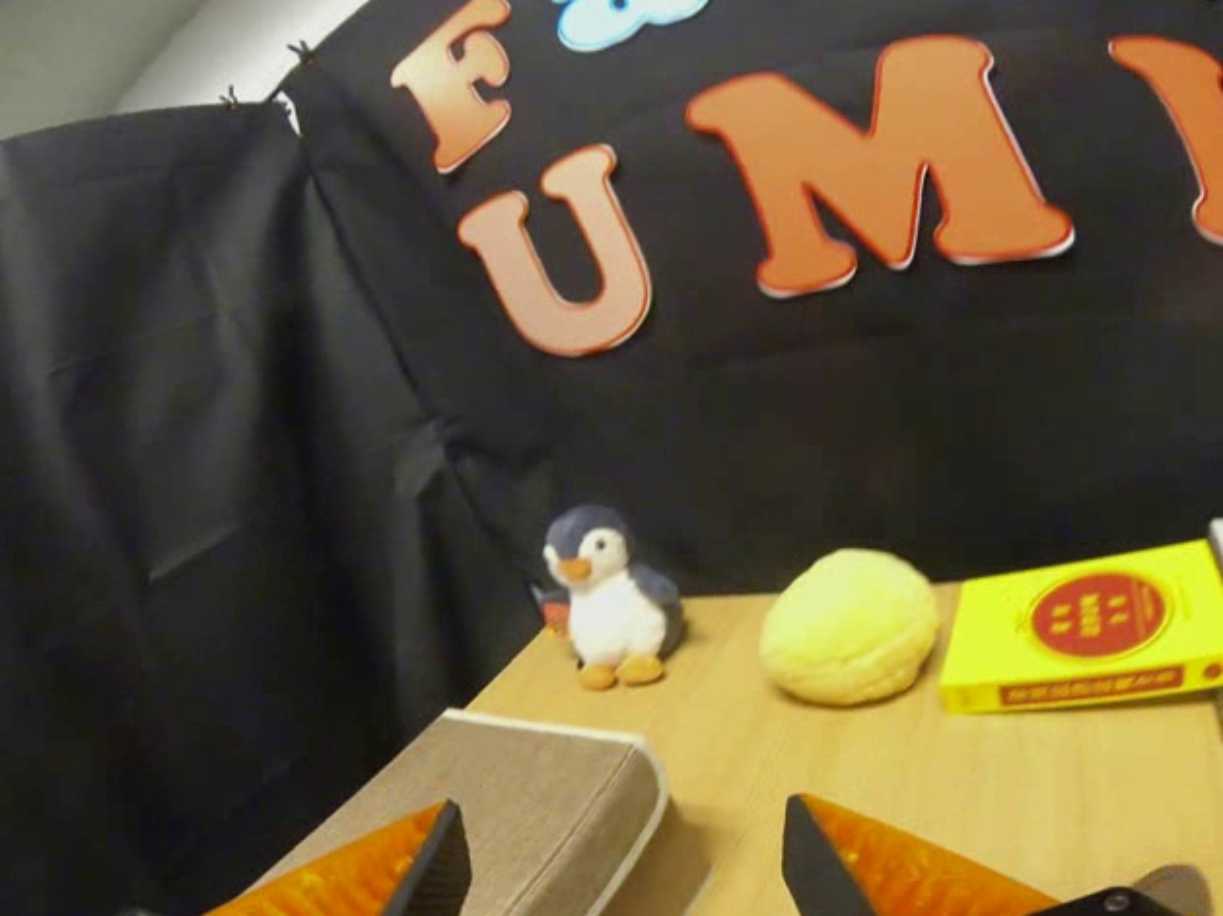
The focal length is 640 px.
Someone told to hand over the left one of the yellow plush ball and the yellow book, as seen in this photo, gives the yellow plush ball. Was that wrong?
no
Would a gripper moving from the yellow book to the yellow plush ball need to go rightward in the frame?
no
